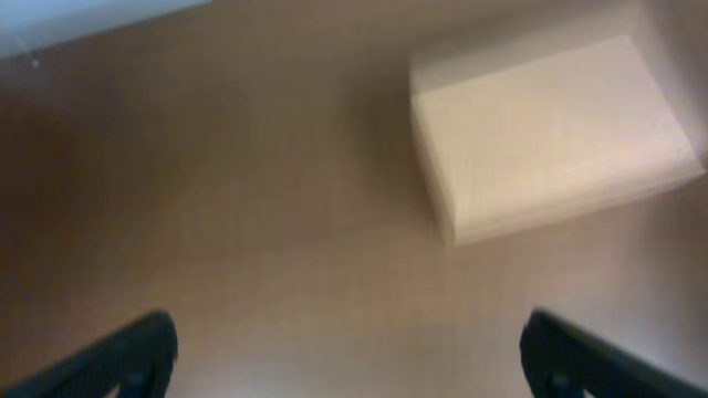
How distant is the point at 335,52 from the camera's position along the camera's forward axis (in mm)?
399

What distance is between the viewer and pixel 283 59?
1.342ft

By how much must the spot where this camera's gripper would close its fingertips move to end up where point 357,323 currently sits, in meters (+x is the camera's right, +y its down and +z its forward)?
(0.003, 0.095, 0.280)

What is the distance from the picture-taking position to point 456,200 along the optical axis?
0.887ft

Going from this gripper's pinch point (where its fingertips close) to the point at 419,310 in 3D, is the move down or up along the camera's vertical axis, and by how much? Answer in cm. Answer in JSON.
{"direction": "down", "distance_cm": 7.8}

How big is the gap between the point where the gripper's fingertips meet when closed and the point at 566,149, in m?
0.226

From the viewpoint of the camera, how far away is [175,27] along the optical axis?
0.437 m

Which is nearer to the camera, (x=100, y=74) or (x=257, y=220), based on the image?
(x=257, y=220)

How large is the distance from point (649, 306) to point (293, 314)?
0.347m

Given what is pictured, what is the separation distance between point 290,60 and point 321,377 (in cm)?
35.0

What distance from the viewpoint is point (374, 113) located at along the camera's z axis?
38.7cm

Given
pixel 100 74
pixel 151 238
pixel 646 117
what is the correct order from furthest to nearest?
1. pixel 100 74
2. pixel 151 238
3. pixel 646 117

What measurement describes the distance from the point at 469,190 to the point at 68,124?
498mm

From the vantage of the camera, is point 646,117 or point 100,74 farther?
point 100,74

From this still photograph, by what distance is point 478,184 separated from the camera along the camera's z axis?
266 millimetres

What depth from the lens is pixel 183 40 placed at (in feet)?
1.423

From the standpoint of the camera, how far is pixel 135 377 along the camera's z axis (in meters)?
0.079

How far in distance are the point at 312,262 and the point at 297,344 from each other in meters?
0.089

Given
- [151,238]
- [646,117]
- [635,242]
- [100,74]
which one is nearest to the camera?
[646,117]

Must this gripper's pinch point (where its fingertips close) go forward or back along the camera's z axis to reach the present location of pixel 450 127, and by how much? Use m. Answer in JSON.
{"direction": "forward", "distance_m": 0.178}

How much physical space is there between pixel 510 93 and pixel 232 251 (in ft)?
1.048

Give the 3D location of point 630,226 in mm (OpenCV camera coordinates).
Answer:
(261, 25, 338)

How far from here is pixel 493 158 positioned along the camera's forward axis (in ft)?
0.864

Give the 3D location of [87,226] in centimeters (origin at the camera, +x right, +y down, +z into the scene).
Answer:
(-33.0, 3.2, 43.9)

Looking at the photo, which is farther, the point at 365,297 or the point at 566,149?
the point at 365,297

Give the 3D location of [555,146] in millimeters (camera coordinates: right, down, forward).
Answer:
(141, -38, 252)

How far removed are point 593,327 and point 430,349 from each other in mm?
155
